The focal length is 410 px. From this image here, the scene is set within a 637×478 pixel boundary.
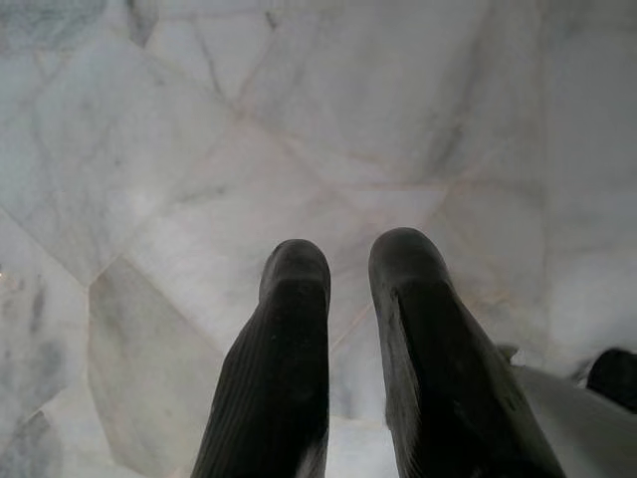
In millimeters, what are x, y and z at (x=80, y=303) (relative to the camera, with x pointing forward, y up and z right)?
(690, -111, -413)

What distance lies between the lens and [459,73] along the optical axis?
2.079ft

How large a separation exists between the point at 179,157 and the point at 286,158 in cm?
18.2

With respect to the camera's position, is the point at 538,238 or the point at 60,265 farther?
the point at 60,265

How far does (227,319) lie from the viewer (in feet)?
2.165

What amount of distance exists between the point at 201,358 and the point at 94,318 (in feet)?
0.661

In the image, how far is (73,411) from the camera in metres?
0.683

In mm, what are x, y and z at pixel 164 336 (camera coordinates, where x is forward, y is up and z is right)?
(671, -162, -260)

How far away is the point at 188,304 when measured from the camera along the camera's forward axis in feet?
2.193

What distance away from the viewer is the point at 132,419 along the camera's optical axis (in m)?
0.671

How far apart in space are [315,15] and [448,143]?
0.304 meters

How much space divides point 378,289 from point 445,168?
23.10 inches

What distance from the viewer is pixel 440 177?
630mm

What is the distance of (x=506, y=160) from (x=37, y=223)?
792mm

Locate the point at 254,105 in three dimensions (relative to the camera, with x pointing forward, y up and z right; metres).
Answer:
(0.667, 0.219, -0.111)

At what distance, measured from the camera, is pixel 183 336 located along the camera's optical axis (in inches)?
26.27

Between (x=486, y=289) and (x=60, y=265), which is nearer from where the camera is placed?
(x=486, y=289)

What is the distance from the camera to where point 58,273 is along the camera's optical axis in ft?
2.285

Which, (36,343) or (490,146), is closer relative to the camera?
(490,146)

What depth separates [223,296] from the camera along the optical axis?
2.173 feet

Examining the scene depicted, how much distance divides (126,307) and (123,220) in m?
0.147
